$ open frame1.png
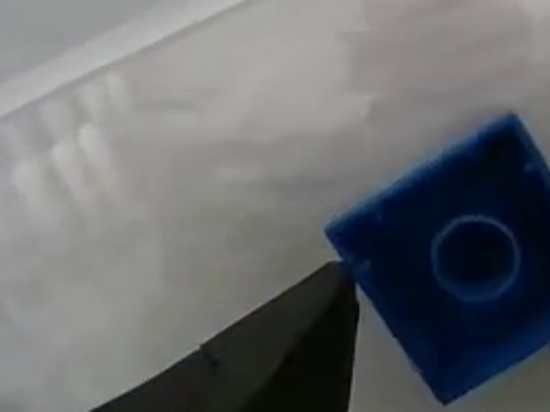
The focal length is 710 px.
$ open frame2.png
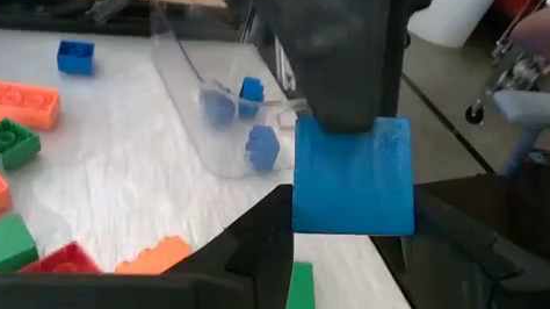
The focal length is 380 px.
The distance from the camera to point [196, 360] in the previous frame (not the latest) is seventy-nine millimetres.
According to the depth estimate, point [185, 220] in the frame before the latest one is one hundred thirty millimetres from the camera.
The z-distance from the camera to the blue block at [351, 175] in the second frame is ninety-one millimetres.
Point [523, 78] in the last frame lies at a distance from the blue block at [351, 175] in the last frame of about one thousand nine hundred seventy-eight millimetres.
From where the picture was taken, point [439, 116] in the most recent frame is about one thousand nine hundred ninety-five millimetres away.
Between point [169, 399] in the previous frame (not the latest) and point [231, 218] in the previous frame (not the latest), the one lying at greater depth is point [231, 218] in the previous frame (not the latest).
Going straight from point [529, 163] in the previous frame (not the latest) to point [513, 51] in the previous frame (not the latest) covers nineteen millimetres.
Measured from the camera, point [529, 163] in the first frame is one hundred fifteen millimetres away.
